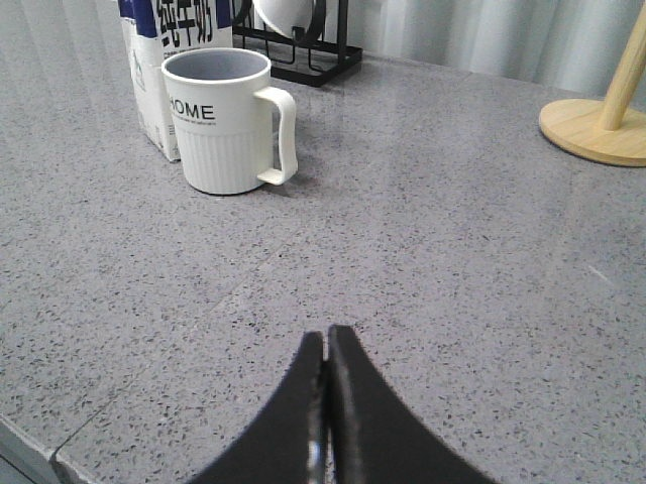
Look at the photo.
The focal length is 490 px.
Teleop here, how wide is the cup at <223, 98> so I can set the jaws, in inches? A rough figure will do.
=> roughly 4 in
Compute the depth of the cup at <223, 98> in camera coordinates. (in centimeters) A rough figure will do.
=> roughly 34 cm
